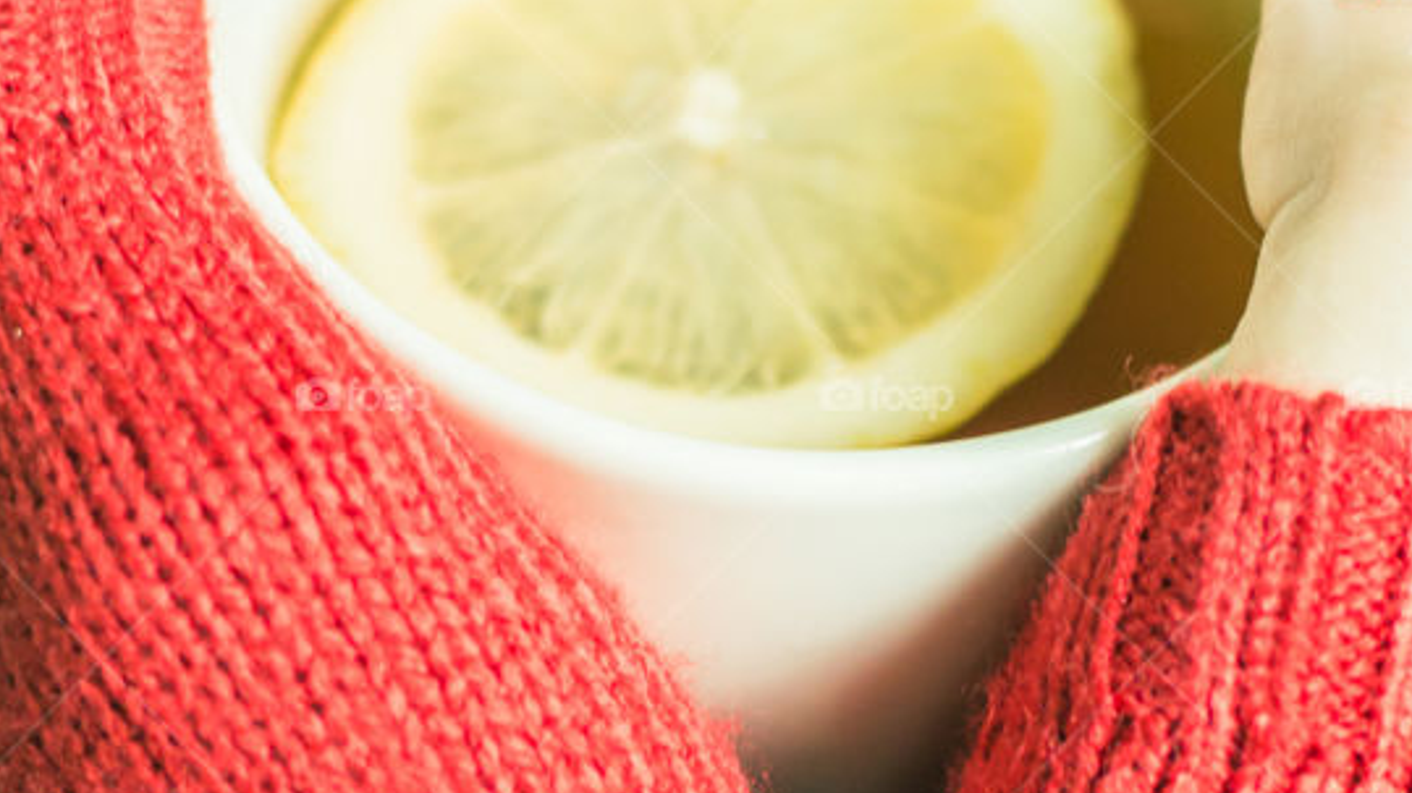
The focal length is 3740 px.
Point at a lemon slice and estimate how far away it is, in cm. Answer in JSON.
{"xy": [729, 129], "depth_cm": 29.1}
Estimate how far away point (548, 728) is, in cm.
27.0
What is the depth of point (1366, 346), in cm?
26.8
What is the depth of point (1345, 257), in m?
0.27
